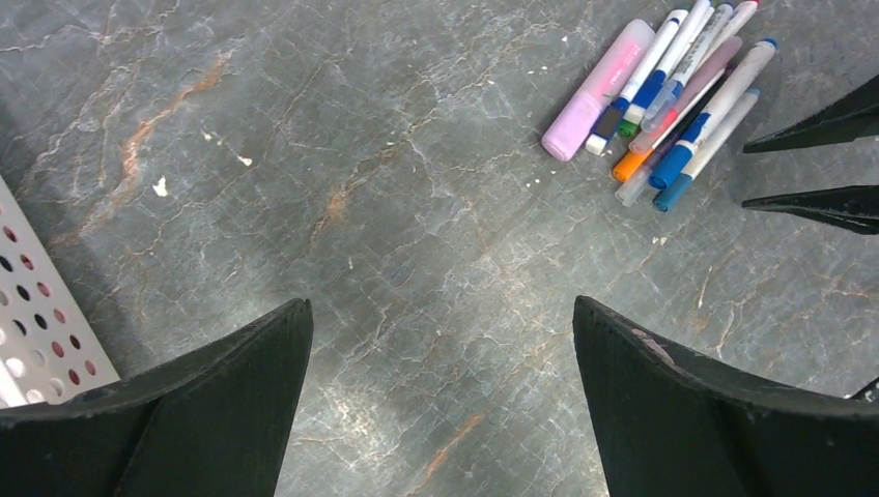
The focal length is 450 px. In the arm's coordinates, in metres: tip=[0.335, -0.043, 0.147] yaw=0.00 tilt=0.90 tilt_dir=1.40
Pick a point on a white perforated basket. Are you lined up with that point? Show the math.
White perforated basket: at (56, 364)
Where the gripper would land if lowered vertically: (396, 279)
Gap right in the image ~ -0.158 m
Gap up in the image ~ -0.032 m
Image right, in the arm's axes = (cos(yaw), sin(yaw)) = (cos(0.00), sin(0.00)) = (1.000, 0.000)
Image up, in the arm's axes = (-sin(yaw), cos(yaw)) = (0.000, 1.000)
Move = gap right * image right + gap up * image up = -0.158 * (1.000, 0.000) + (-0.032) * (0.000, 1.000) = (-0.158, -0.032) m
Goal = tip + move = (0.335, -0.043) + (-0.158, -0.032) = (0.177, -0.075) m
Length of the move = sqrt((-0.158)**2 + (-0.032)**2) = 0.161 m
Lined up (within 0.02 m)? 0.161 >= 0.02, so no
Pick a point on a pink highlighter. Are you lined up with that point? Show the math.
Pink highlighter: at (566, 135)
Where the gripper would land if lowered vertically: (396, 279)
Gap right in the image ~ 0.109 m
Gap up in the image ~ 0.092 m
Image right, in the arm's axes = (cos(yaw), sin(yaw)) = (cos(0.00), sin(0.00)) = (1.000, 0.000)
Image up, in the arm's axes = (-sin(yaw), cos(yaw)) = (0.000, 1.000)
Move = gap right * image right + gap up * image up = 0.109 * (1.000, 0.000) + 0.092 * (0.000, 1.000) = (0.109, 0.092) m
Goal = tip + move = (0.335, -0.043) + (0.109, 0.092) = (0.444, 0.049) m
Length of the move = sqrt(0.109**2 + 0.092**2) = 0.143 m
Lined up (within 0.02 m)? 0.143 >= 0.02, so no
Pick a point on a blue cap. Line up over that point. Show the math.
Blue cap: at (670, 196)
Where the gripper would land if lowered vertically: (396, 279)
Gap right in the image ~ 0.191 m
Gap up in the image ~ 0.055 m
Image right, in the arm's axes = (cos(yaw), sin(yaw)) = (cos(0.00), sin(0.00)) = (1.000, 0.000)
Image up, in the arm's axes = (-sin(yaw), cos(yaw)) = (0.000, 1.000)
Move = gap right * image right + gap up * image up = 0.191 * (1.000, 0.000) + 0.055 * (0.000, 1.000) = (0.191, 0.055) m
Goal = tip + move = (0.335, -0.043) + (0.191, 0.055) = (0.526, 0.012) m
Length of the move = sqrt(0.191**2 + 0.055**2) = 0.199 m
Already lined up (within 0.02 m)? 0.199 >= 0.02, so no
